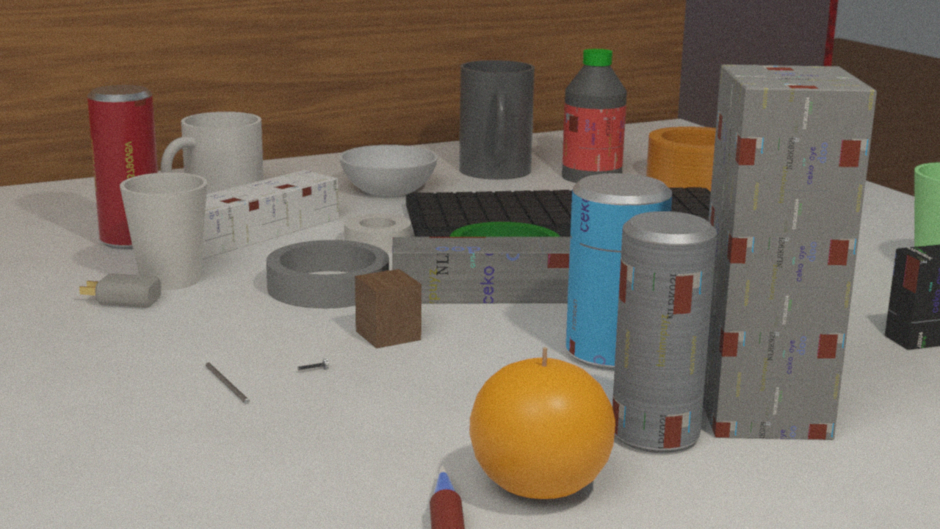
| more distant: the point at x=565, y=526 or the point at x=12, y=136 | The point at x=12, y=136. |
| distance camera to the block at x=388, y=308 | 86.5 cm. |
| depth diff the point at x=466, y=242 - the point at x=678, y=479 | 26.7 cm. |
